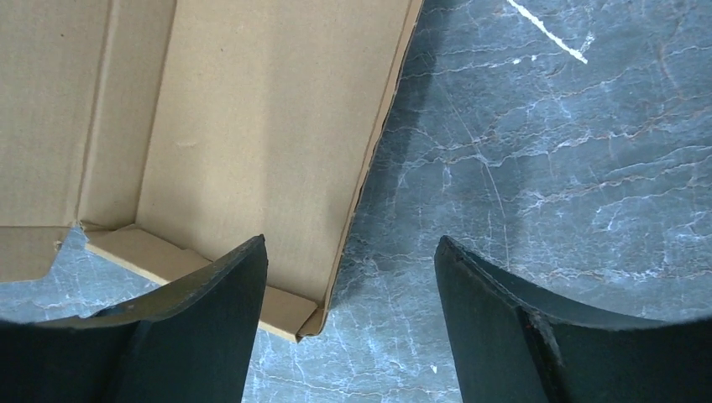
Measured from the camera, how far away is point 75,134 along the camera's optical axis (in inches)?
7.23

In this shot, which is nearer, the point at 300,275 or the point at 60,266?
the point at 300,275

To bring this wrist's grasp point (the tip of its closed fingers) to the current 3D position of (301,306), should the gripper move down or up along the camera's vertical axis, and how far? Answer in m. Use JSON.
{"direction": "down", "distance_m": 0.036}

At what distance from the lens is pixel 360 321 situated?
0.19 metres

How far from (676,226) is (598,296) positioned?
1.67 inches

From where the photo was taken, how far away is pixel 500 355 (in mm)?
83

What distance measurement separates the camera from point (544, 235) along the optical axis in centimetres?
16.3

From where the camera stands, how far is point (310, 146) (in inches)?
7.38

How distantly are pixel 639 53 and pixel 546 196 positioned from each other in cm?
6.8

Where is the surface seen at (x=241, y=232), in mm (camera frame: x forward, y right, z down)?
(202, -63, 16)

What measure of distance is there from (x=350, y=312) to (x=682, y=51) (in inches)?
7.24

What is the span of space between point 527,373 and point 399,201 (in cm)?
11.5

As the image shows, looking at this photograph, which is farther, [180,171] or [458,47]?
[180,171]

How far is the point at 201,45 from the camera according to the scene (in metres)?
0.20

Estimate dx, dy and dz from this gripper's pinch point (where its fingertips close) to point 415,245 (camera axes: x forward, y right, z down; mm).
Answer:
(29, 32, 4)

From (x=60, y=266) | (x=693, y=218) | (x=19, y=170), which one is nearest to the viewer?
(x=693, y=218)

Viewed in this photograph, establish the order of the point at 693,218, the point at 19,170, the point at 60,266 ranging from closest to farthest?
the point at 693,218 < the point at 19,170 < the point at 60,266

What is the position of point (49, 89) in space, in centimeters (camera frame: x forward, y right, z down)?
(17.0, -14.4, -5.4)

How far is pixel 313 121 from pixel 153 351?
0.14 m

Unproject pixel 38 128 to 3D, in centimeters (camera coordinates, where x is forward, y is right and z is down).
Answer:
(17.2, -15.1, -3.5)

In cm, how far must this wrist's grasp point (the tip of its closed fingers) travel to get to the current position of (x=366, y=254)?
3.8

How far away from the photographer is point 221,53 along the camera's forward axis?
19.6 centimetres

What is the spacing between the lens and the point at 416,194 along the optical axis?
0.578 feet

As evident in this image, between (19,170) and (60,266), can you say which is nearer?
(19,170)

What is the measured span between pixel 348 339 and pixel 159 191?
0.14 meters

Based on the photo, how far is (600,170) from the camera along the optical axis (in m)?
0.15

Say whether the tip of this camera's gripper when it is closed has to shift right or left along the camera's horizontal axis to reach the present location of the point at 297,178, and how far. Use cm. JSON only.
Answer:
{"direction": "left", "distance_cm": 2.8}
